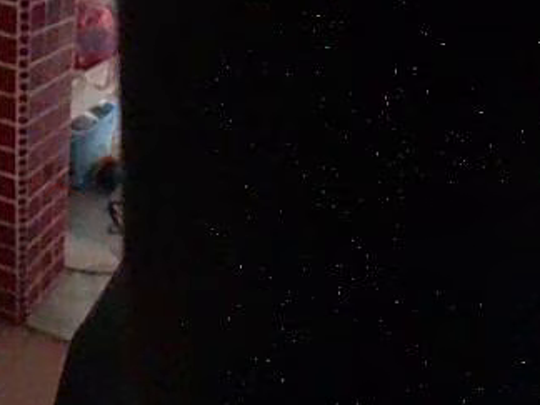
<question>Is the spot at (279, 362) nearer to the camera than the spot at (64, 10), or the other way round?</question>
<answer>The closer one is the spot at (279, 362).</answer>
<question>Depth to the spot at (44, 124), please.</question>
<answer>Around 105.7cm.</answer>
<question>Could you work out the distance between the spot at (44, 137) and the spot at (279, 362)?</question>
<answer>108.0cm</answer>
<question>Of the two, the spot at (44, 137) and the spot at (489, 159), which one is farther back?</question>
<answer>the spot at (44, 137)</answer>
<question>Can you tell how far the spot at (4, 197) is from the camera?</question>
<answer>I'd estimate 107.0cm.</answer>
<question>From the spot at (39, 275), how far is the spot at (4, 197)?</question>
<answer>Roughly 20.2cm.</answer>
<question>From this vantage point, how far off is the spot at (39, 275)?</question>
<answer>121.3cm.</answer>
